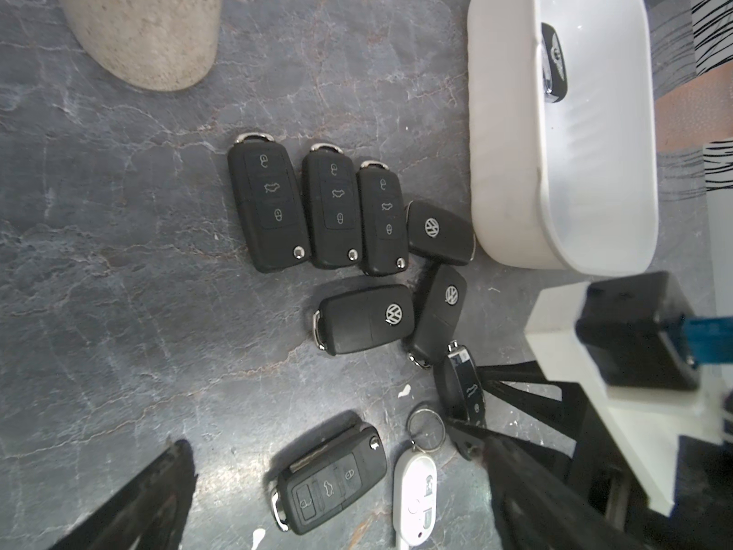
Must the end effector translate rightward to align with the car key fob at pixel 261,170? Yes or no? No
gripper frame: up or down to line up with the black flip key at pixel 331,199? Move up.
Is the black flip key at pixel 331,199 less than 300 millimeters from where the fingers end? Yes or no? Yes
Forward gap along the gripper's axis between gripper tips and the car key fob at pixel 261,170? About 10.2 centimeters along the axis.
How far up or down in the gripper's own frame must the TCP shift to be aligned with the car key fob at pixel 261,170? The gripper should go 6.3 centimeters up.
